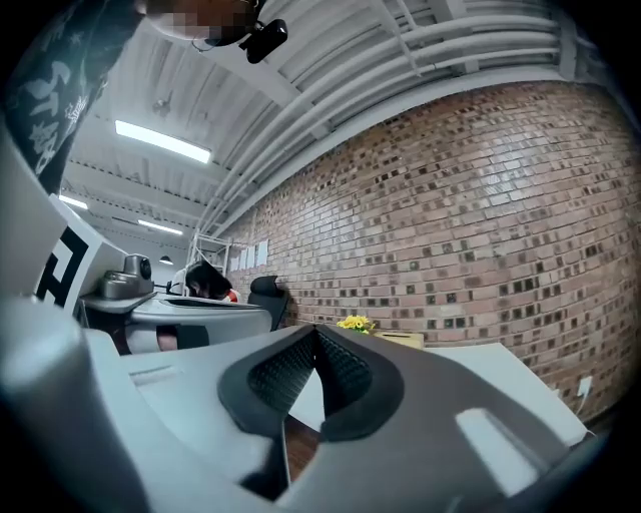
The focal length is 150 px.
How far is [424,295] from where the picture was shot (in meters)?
0.584

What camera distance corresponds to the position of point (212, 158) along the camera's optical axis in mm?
1728

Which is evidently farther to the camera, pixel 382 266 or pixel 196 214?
pixel 196 214

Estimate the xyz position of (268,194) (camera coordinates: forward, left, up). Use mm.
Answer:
(1805, 635, 748)

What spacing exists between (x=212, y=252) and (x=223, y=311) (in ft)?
11.757

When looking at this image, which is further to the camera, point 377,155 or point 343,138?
point 343,138

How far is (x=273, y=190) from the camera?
5.705ft

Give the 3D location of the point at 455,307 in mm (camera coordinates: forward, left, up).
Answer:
(484, -577, -228)

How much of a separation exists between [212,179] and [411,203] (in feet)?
8.160

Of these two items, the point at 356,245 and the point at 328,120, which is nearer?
the point at 356,245

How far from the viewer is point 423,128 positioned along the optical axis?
66.4 centimetres

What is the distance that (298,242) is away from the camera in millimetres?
1218

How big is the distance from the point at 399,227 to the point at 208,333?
828mm

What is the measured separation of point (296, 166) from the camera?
4.828 ft

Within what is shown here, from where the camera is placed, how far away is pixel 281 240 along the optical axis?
4.562 ft

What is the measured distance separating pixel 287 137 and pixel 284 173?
0.467 m

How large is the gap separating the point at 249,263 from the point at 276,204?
0.779 m

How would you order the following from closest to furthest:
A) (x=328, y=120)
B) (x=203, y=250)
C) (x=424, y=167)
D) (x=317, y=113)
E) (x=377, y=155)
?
(x=424, y=167)
(x=377, y=155)
(x=317, y=113)
(x=328, y=120)
(x=203, y=250)

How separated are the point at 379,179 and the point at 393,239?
400mm

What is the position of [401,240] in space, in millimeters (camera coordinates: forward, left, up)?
(703, -418, 62)

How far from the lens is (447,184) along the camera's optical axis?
0.572 metres

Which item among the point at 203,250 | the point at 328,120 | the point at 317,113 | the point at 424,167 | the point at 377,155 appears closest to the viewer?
the point at 424,167

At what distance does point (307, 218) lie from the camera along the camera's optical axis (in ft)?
3.941
